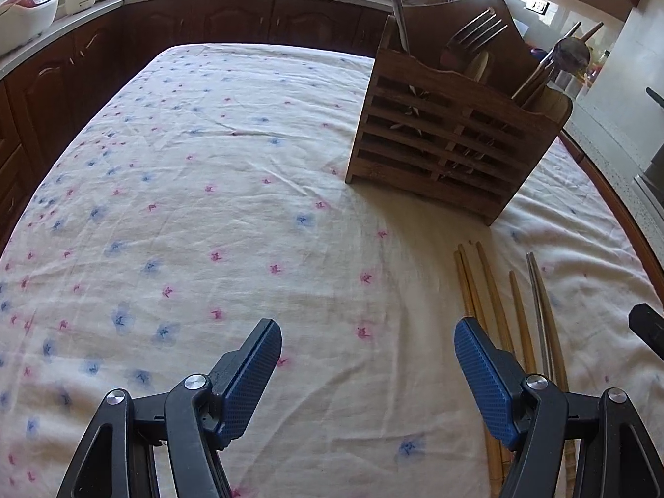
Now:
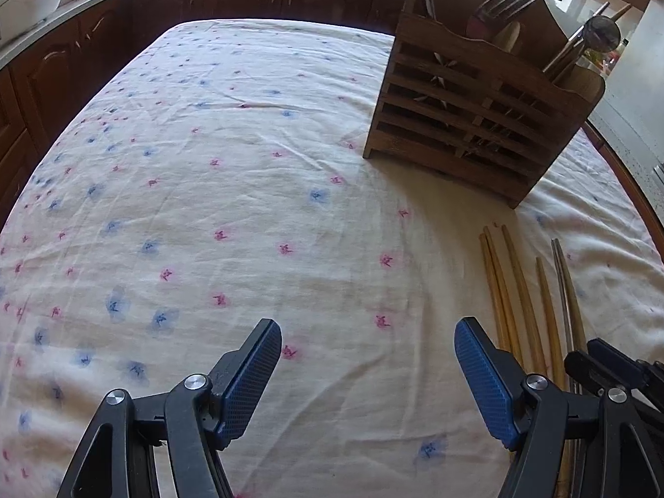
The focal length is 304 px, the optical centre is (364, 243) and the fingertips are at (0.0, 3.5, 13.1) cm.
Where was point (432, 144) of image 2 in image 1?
[409, 169]
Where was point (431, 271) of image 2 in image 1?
[407, 286]
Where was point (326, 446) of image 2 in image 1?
[315, 444]
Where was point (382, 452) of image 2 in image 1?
[365, 449]
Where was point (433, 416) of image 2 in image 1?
[411, 418]
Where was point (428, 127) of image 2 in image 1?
[404, 154]
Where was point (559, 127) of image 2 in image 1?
[529, 148]
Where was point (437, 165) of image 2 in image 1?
[414, 188]
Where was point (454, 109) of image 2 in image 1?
[428, 136]
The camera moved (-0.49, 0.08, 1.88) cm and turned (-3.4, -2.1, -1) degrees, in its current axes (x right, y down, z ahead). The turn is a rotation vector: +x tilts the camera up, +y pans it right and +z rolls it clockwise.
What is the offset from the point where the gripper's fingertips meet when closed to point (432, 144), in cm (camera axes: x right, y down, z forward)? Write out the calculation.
In image 1: (409, 169)
Lens distortion: small
Corrected for the turn = (409, 169) rotated by (3.4, 2.1, 1) degrees = (423, 150)
Disparity in x = 423 − 432 = -9 px, too small to triangulate
Depth by eye ≈ 21.4 cm
Right of the camera ≈ 5.1 cm
Down from the camera ≈ -7.4 cm
Offset = (right, down, depth) − fingertips = (5.1, -7.4, 21.4) − (0.0, 3.5, 13.1) = (5.1, -10.9, 8.3) cm
Between the fingers? no
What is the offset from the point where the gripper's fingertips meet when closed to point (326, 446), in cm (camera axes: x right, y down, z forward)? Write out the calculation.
In image 1: (315, 444)
Lens distortion: too large to triangulate
Depth by eye ≈ 11.2 cm
Right of the camera ≈ -1.7 cm
Down from the camera ≈ 9.0 cm
Offset = (right, down, depth) − fingertips = (-1.7, 9.0, 11.2) − (0.0, 3.5, 13.1) = (-1.7, 5.5, -1.9) cm
Between the fingers? no
